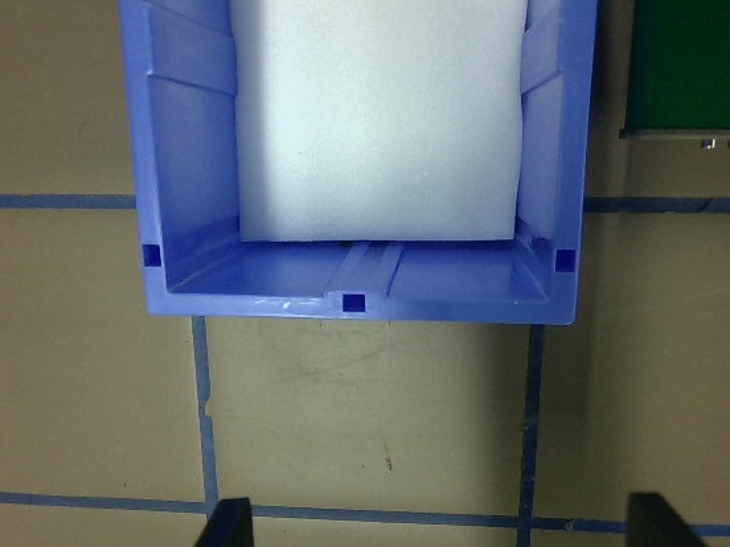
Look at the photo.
Find the distance between the spot at (487,449) and the camera. Reply in plain English.
It's roughly 40.9 cm from the lens.
Compare the spot at (562,159) with the spot at (660,32): which one is closer to the camera? Reply in plain English.
The spot at (562,159) sits closer.
I'd like the distance from the camera to the spot at (208,140). Reply in plain English.
Somewhere near 32.1 cm.
Work out how far the spot at (516,419) is from the camera's viewpoint. Reply in plain English.
Maybe 40.2 cm.
distance camera the spot at (243,379)
Reply in plain English.
Roughly 42.1 cm.
From this vantage point, how far off is the spot at (181,157)? Reply in plain English.
I'd estimate 29.1 cm.
